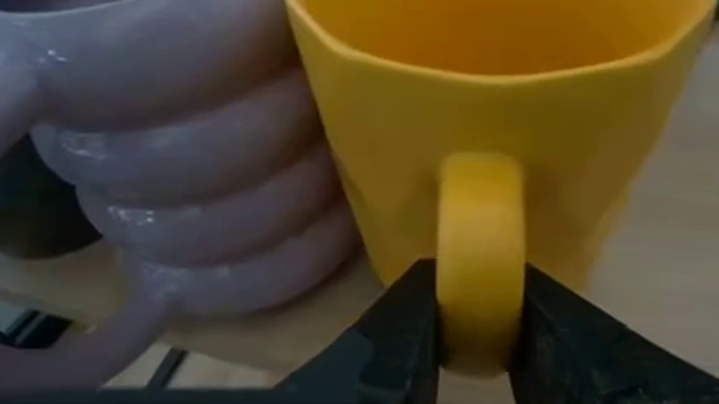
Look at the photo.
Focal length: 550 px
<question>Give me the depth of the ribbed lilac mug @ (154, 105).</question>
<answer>Approximately 126 mm</answer>
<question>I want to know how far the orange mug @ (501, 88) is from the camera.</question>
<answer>Approximately 84 mm</answer>
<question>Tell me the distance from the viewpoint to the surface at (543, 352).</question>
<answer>Approximately 77 mm</answer>
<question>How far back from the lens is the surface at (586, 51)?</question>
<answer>Approximately 134 mm</answer>
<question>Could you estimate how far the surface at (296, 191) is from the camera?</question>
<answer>Approximately 153 mm</answer>
